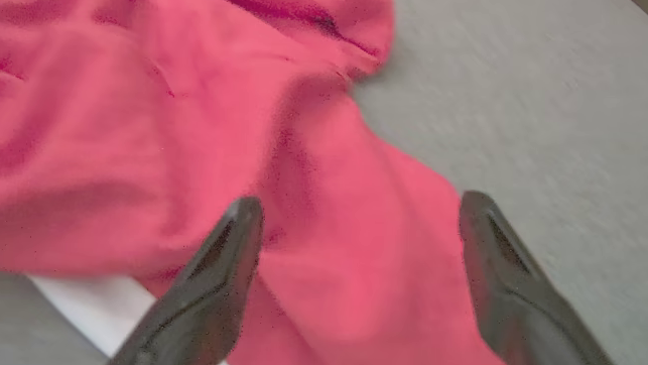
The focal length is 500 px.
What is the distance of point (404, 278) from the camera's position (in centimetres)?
16.1

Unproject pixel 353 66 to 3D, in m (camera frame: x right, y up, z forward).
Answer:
(0.014, 0.057, 0.242)

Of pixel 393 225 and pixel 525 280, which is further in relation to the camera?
pixel 393 225

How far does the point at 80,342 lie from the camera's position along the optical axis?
6.09 inches

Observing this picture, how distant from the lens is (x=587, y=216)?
0.211 metres

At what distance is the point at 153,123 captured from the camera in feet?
0.599

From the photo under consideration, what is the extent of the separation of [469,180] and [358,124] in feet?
0.179

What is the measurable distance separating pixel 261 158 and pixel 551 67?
0.189 meters

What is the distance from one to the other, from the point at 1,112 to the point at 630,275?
0.246m

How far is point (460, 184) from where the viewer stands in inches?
8.30

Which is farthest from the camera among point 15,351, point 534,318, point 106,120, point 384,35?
point 384,35

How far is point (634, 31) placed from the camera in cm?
31.9

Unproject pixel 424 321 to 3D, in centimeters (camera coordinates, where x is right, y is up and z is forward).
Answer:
(3.2, -4.3, 15.5)

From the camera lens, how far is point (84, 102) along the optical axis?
0.572ft

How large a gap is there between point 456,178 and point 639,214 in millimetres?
87

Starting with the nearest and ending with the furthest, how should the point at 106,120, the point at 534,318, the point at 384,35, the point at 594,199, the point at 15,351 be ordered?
the point at 534,318 → the point at 15,351 → the point at 106,120 → the point at 594,199 → the point at 384,35

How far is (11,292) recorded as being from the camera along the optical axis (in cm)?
16.0

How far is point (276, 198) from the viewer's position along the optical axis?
0.604ft

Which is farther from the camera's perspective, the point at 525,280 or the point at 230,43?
the point at 230,43

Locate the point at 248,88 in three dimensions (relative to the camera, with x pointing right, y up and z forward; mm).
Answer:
(-30, 38, 202)

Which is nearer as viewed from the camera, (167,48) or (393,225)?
(393,225)

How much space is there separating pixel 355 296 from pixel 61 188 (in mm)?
97

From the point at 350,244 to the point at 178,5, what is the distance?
15.3cm
